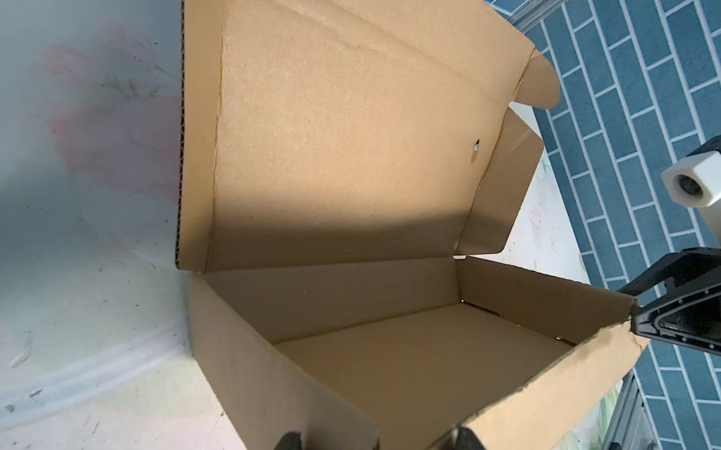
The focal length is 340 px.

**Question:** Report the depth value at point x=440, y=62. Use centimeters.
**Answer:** 22.1 centimetres

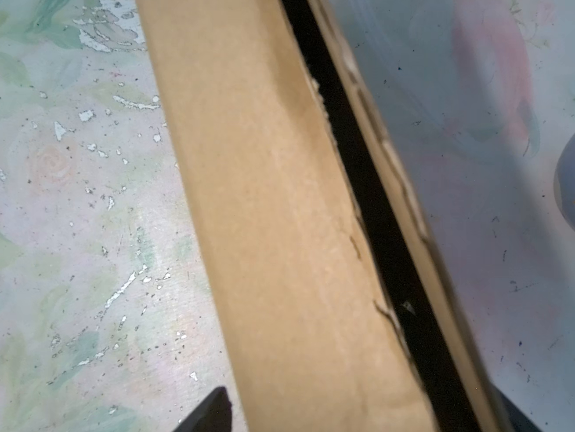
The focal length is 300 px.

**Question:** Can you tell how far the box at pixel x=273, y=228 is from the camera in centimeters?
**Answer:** 7.5 centimetres

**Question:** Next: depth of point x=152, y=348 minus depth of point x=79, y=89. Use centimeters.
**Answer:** -5.3 centimetres

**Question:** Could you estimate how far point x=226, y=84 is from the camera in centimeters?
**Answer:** 8.2 centimetres

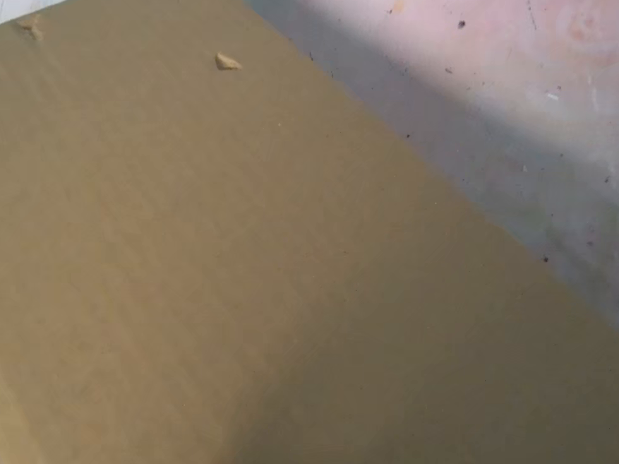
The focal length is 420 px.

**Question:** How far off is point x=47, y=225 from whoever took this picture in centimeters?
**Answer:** 12.5 centimetres

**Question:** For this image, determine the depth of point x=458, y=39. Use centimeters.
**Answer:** 22.3 centimetres

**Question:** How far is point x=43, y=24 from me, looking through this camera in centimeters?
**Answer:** 17.7 centimetres

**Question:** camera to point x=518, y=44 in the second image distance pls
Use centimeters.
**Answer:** 26.8 centimetres

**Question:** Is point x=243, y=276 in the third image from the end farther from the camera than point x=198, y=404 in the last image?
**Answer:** yep

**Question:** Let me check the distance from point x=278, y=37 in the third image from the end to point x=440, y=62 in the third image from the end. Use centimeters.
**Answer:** 11.2 centimetres

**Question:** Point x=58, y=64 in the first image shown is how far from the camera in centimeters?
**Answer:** 20.3 centimetres

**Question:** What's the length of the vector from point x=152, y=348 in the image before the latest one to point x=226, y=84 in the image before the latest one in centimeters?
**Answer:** 23.9 centimetres

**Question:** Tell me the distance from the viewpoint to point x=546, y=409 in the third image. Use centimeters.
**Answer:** 11.7 centimetres

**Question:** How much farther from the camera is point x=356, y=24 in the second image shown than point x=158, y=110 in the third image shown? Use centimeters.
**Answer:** 13.6 centimetres

